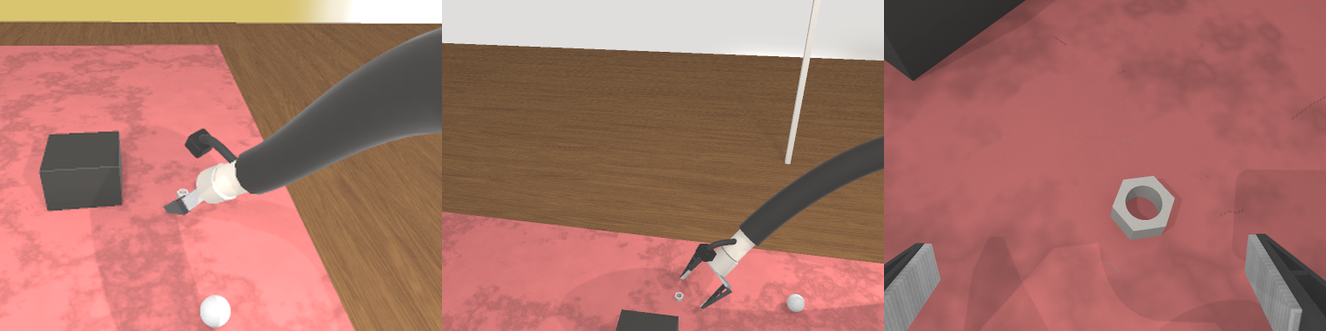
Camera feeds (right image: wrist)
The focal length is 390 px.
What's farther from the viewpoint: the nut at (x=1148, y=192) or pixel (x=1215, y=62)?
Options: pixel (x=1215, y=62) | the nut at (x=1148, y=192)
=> pixel (x=1215, y=62)
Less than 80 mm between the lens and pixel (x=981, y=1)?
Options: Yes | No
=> No
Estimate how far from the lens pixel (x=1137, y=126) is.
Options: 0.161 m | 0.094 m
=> 0.161 m
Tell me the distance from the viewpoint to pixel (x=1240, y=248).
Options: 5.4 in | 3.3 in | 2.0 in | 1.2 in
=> 5.4 in
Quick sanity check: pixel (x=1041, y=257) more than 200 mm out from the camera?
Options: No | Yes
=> No
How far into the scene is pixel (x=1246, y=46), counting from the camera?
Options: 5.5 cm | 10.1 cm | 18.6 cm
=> 18.6 cm
